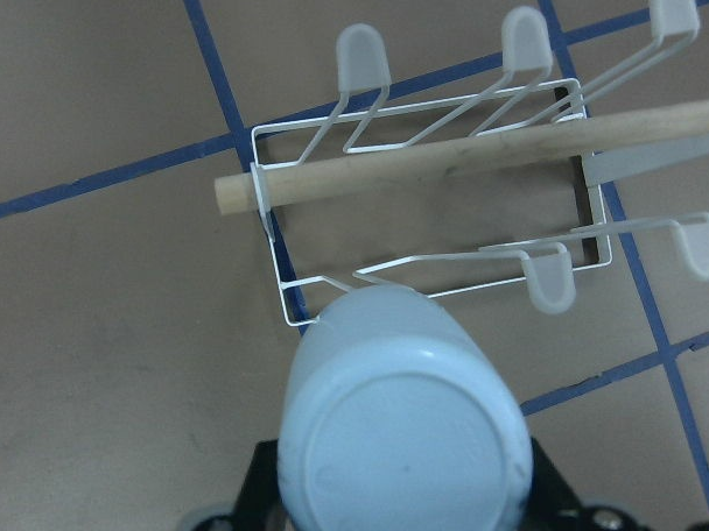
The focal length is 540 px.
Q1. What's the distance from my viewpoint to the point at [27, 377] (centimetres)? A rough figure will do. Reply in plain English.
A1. That's 35cm.

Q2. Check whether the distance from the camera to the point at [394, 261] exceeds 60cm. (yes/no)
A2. no

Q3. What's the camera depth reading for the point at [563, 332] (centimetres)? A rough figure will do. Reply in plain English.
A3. About 38cm from the camera.

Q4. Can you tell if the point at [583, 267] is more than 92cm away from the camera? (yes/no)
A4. no

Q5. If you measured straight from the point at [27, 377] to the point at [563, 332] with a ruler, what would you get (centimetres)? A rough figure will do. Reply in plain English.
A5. Straight line: 36cm.

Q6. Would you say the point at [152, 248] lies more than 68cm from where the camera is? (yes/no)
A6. no

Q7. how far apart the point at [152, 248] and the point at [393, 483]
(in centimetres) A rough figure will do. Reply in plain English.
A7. ~28cm

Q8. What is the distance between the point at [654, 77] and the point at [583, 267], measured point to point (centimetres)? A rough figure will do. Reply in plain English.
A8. That's roughly 15cm.

